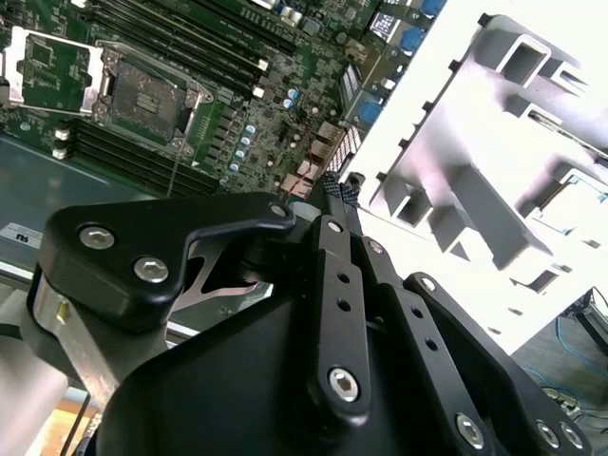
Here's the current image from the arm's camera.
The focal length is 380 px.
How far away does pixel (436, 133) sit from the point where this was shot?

35.4 cm

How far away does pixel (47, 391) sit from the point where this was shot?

39.3 cm

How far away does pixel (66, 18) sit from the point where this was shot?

30.0 cm

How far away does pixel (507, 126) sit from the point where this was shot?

34.7 cm

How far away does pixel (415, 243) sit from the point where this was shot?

42.7 cm

